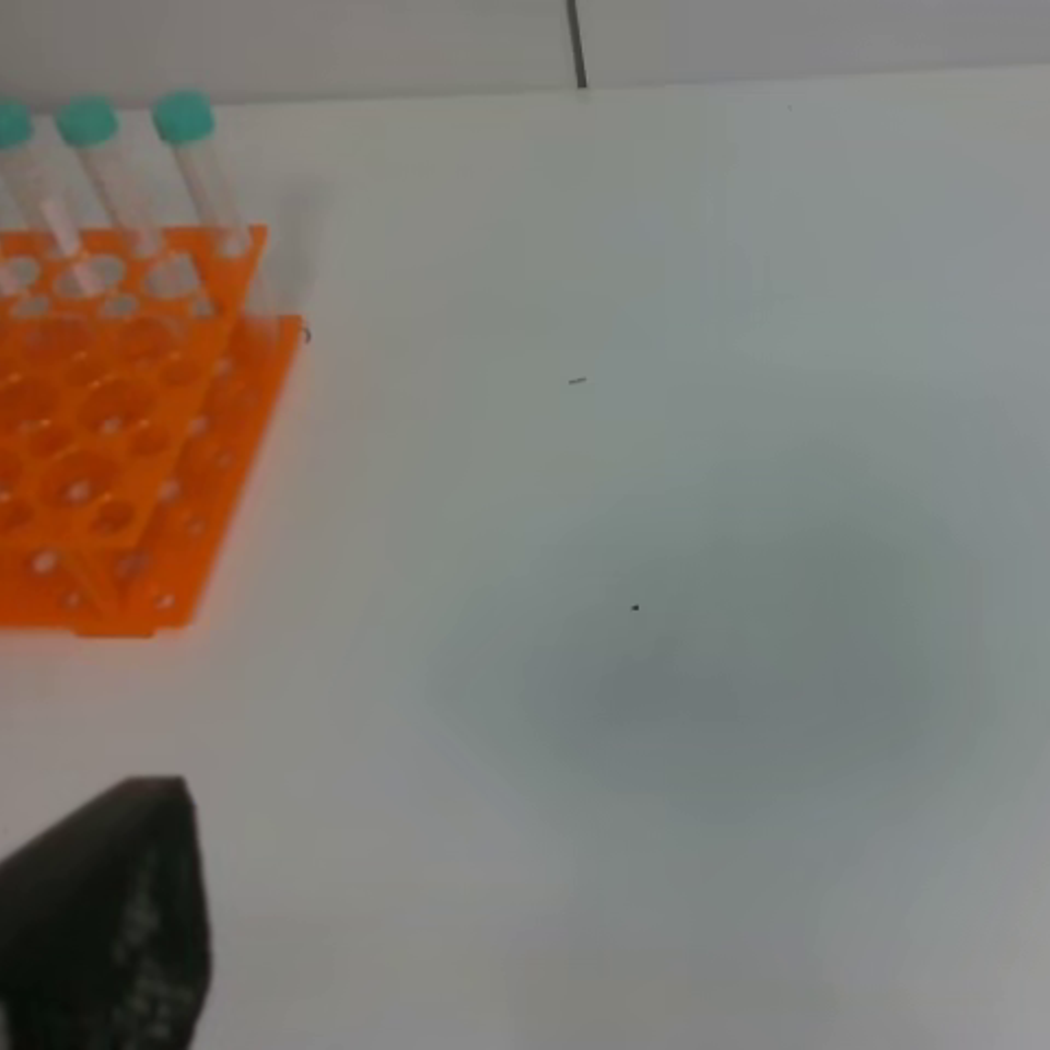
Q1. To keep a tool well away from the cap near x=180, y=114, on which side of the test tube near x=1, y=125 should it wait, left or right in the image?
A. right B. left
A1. B

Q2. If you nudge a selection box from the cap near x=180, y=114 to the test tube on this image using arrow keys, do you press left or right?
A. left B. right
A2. A

